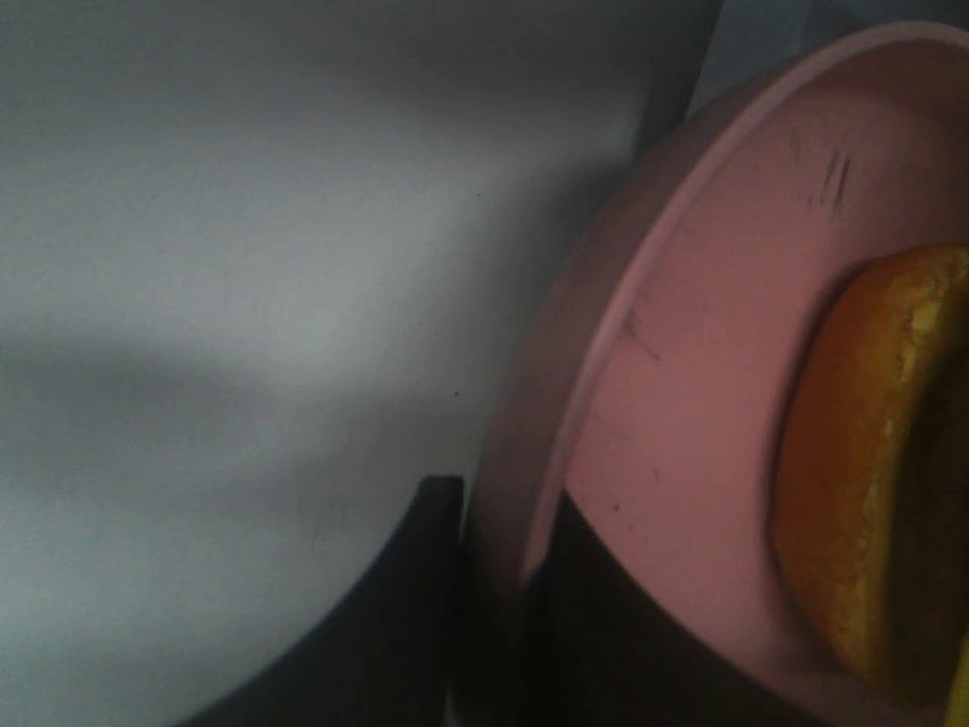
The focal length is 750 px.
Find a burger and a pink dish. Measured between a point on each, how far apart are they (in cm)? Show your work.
Burger: at (871, 471), depth ≈ 13.6 cm
Pink dish: at (666, 380), depth ≈ 13.5 cm
Offset across the image ≈ 4.0 cm
Depth offset = 13.6 - 13.5 = 0.1 cm
Straight-line distance = √(offset across the image² + depth offset²) = √(4.0² + 0.1²) = 4.0 cm
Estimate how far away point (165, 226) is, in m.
0.16
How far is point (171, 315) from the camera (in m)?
0.16
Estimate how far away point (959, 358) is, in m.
0.14
